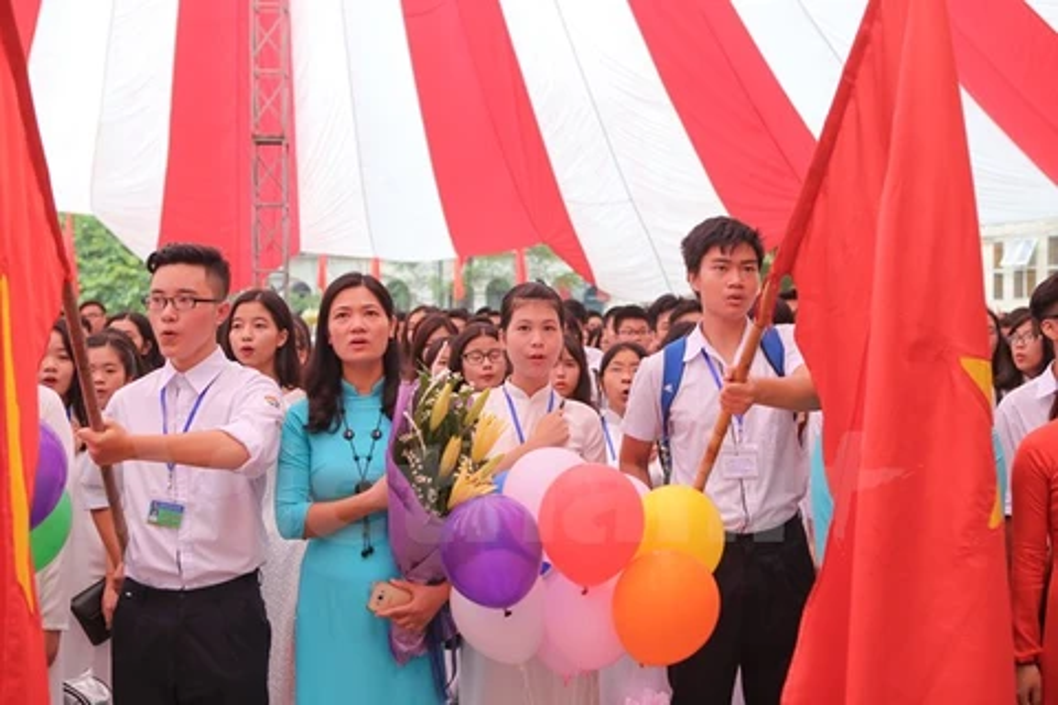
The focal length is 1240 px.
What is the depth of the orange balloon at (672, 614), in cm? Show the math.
Edge pixels: (665, 549), (665, 666)
Physical size ≈ 23.4 cm
Size in pixels = 666 − 549 = 117 px
Distance = focal length × physical size ÷ size in pixels = 1240 × 23.4 ÷ 117 = 248.0 cm
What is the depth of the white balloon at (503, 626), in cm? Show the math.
Edge pixels: (452, 616), (543, 616)
Physical size ≈ 18.8 cm
Size in pixels = 543 − 452 = 91 px
Distance = focal length × physical size ÷ size in pixels = 1240 × 18.8 ÷ 91 = 256.2 cm
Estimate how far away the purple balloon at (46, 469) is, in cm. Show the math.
Edge pixels: (44, 422), (33, 528)
Physical size ≈ 20.5 cm
Size in pixels = √((44 − 33)² + (528 − 422)²) = 107 px
Distance = focal length × physical size ÷ size in pixels = 1240 × 20.5 ÷ 107 = 237.6 cm
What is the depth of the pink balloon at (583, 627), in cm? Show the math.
Edge pixels: (551, 571), (615, 662)
Physical size ≈ 23.3 cm
Size in pixels = √((615 − 551)² + (662 − 571)²) = 111 px
Distance = focal length × physical size ÷ size in pixels = 1240 × 23.3 ÷ 111 = 260.3 cm
